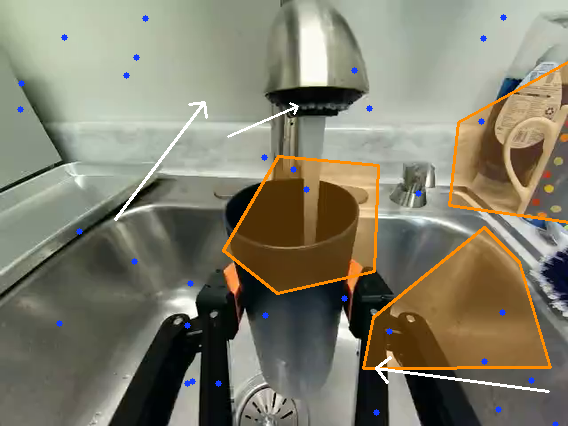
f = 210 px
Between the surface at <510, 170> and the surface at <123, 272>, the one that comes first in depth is the surface at <510, 170>.
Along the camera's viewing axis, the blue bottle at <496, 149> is 12.4 inches out.
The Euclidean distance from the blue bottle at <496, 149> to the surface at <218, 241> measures 18.2 inches.
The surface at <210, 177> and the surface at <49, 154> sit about 12.8 inches from each other.
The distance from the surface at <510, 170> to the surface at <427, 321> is 10.0 inches.
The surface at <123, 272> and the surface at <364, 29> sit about 20.4 inches from each other.
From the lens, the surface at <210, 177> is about 16.5 inches away.
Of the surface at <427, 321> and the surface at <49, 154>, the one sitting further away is the surface at <49, 154>.
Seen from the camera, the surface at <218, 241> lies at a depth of 14.3 inches.
